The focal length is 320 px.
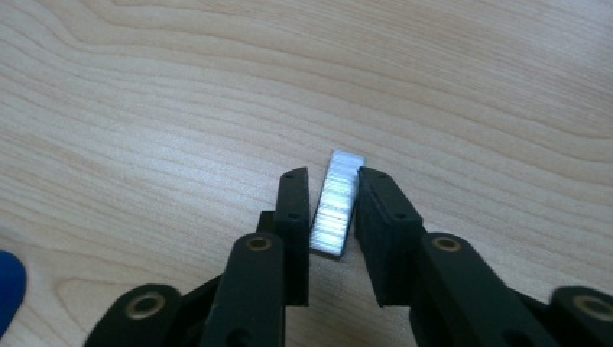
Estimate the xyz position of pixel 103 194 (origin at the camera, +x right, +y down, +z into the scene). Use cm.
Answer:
(-7.7, 0.8, 11.9)

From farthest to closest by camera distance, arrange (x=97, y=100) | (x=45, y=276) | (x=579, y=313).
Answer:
1. (x=97, y=100)
2. (x=45, y=276)
3. (x=579, y=313)

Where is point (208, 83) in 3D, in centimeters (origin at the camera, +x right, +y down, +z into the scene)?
(-4.1, -3.8, 13.3)

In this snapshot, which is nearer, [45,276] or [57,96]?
[45,276]

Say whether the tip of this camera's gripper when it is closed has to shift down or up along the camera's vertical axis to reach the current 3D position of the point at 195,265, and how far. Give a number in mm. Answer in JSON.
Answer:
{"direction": "down", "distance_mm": 26}

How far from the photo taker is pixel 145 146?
0.125 metres

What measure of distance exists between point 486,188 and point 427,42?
67 millimetres

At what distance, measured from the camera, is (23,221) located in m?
0.117

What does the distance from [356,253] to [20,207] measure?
0.418ft

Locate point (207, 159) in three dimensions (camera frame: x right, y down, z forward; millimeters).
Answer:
(-38, -5, 122)

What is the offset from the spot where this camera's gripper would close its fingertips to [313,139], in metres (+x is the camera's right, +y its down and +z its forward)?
(-0.006, -0.020, 0.011)

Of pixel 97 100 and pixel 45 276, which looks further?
pixel 97 100

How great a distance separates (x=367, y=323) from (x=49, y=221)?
12.1cm

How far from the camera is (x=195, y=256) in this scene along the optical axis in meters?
0.111

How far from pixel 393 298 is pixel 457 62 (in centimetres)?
10.4

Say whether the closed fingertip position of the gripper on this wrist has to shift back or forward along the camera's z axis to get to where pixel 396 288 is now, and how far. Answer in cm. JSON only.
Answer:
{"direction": "back", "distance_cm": 3.9}

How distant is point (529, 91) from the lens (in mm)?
126

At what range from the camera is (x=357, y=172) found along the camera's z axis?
0.092 metres

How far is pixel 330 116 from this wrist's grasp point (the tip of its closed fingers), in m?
0.032

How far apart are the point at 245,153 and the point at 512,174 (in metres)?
0.101

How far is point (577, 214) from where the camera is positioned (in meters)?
0.110

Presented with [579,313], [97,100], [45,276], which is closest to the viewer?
[579,313]

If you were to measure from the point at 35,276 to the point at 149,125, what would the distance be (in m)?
0.067

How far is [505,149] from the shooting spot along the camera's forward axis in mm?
119

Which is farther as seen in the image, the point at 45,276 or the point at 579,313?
the point at 45,276

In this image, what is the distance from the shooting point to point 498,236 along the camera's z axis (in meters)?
0.109

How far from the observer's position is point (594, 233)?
0.353ft
